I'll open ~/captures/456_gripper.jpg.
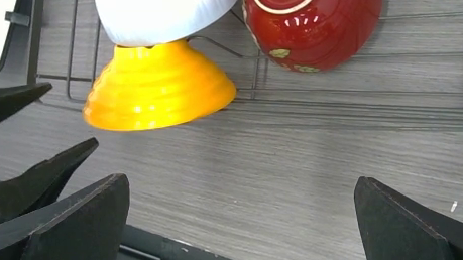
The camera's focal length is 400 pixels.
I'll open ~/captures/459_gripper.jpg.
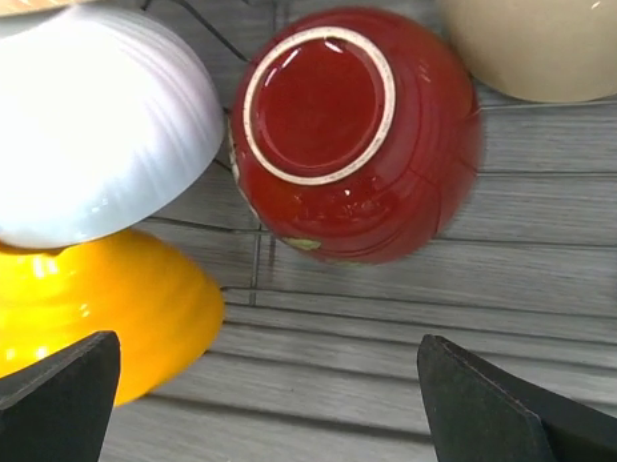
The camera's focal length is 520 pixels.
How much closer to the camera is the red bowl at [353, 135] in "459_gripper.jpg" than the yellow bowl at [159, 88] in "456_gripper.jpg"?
9.9 centimeters

